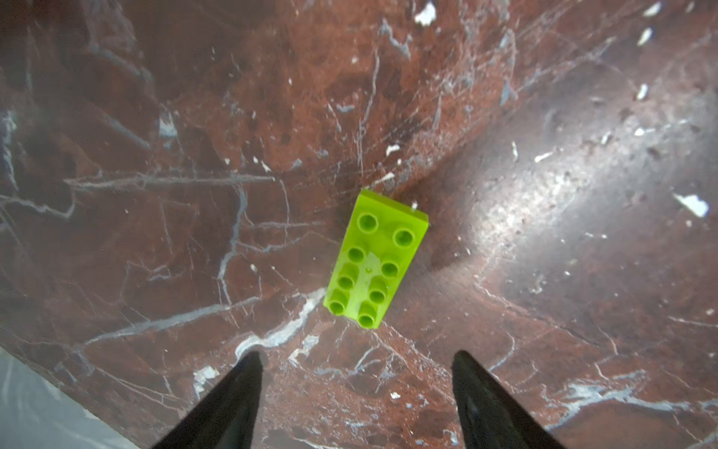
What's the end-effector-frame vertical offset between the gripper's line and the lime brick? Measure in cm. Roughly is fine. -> Up 2 cm
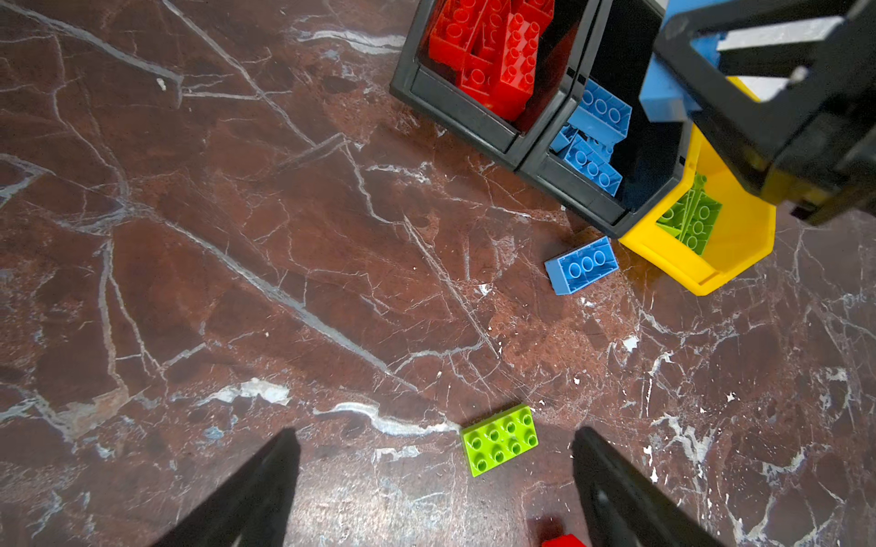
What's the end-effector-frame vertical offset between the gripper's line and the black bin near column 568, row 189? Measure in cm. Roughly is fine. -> Up 3 cm
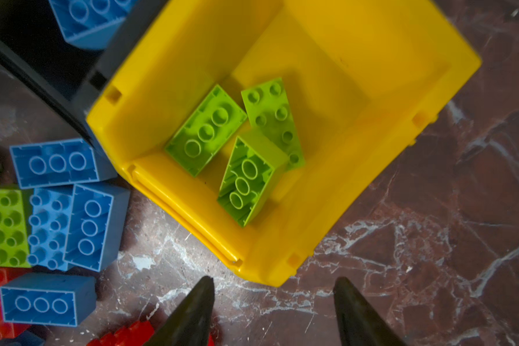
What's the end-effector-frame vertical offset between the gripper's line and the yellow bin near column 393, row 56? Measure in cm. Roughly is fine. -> Up 9 cm
